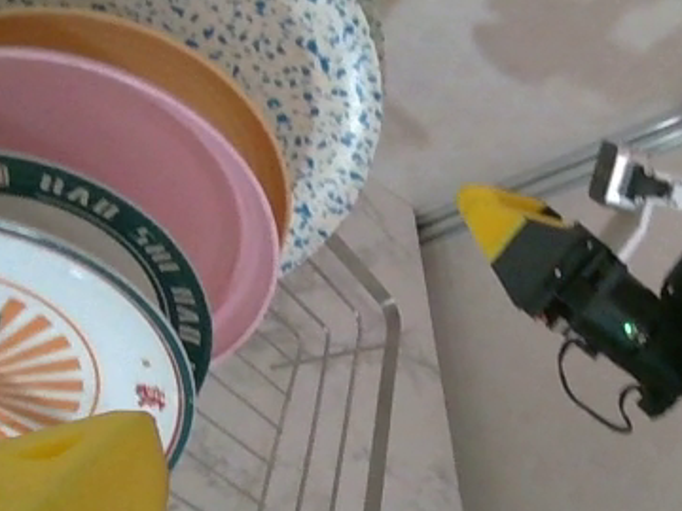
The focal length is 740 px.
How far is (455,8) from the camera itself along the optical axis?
0.648m

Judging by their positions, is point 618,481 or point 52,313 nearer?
point 52,313

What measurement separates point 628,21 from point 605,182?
290mm

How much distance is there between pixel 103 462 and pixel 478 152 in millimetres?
829

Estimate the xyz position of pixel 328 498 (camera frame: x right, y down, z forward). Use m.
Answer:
(-0.008, 0.204, 0.639)

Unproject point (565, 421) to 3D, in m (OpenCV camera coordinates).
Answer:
(0.258, 0.190, 0.833)

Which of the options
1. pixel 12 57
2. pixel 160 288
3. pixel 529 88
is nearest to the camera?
pixel 12 57

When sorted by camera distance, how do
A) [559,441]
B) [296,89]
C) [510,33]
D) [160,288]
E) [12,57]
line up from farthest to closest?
[559,441] → [510,33] → [296,89] → [160,288] → [12,57]

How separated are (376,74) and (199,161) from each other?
0.134 m

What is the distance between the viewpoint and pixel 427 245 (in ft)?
3.335

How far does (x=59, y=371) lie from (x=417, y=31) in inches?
18.55

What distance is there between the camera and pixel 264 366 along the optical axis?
24.65 inches

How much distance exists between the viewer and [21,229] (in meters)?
0.279

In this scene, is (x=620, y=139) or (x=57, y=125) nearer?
(x=57, y=125)

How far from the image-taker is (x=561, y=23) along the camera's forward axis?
0.674 m

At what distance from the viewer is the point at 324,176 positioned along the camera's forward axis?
0.462m

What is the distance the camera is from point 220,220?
1.229ft

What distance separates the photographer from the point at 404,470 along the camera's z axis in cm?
75.2

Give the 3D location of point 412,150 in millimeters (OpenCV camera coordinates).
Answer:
(85, -123, 863)

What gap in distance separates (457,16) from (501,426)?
19.02 inches

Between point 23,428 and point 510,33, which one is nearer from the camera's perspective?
point 23,428

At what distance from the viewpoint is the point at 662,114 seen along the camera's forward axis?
831 millimetres
